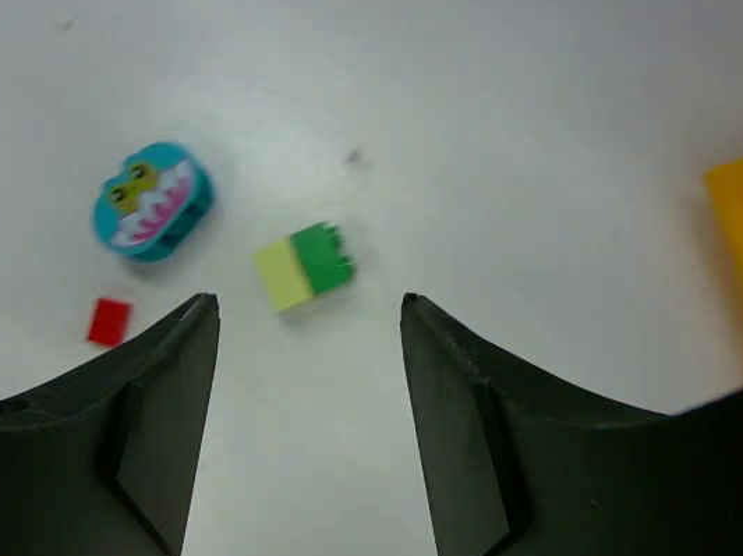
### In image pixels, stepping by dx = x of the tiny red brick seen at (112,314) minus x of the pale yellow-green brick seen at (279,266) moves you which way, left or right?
left

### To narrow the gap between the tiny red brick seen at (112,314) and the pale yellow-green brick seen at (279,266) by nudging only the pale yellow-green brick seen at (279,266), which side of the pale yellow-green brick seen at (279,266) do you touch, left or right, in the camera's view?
right

